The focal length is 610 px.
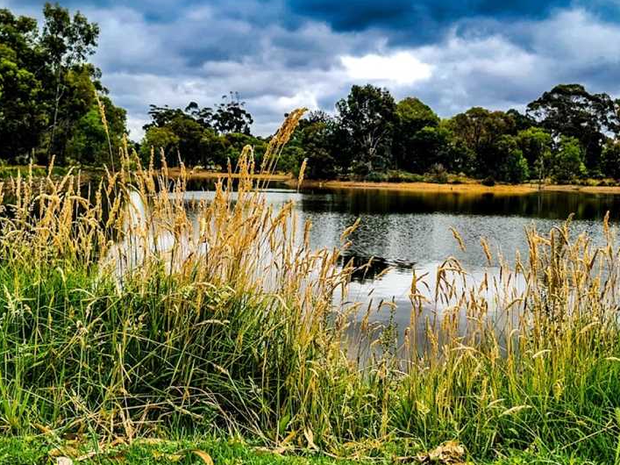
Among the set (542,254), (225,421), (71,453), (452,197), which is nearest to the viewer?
(71,453)

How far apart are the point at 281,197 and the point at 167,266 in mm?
36862

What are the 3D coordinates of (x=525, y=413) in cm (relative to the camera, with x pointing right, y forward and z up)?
(121, 338, -101)

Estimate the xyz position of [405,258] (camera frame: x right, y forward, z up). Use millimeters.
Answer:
(2902, 18416, -784)

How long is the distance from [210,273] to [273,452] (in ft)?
3.84

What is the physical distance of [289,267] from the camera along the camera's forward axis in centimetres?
388

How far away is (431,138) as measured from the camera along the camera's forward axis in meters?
68.0

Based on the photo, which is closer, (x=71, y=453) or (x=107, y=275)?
(x=71, y=453)

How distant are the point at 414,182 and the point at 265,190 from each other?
210ft

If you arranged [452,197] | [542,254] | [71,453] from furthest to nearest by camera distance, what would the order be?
[452,197], [542,254], [71,453]

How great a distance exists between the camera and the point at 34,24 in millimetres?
47444

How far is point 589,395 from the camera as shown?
11.1ft

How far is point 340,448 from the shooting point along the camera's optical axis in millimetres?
3276

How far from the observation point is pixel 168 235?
14.1ft

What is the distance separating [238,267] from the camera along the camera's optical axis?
3795mm

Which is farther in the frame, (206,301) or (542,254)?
(542,254)

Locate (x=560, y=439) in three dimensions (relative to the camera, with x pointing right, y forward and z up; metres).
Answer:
(1.36, 3.27, -1.12)

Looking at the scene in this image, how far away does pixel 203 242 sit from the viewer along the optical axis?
3.73 m

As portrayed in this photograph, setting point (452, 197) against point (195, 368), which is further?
point (452, 197)

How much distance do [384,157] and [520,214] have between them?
35250 millimetres

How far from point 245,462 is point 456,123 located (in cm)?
7457

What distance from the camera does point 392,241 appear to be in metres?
22.3

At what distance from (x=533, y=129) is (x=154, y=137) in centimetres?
4559
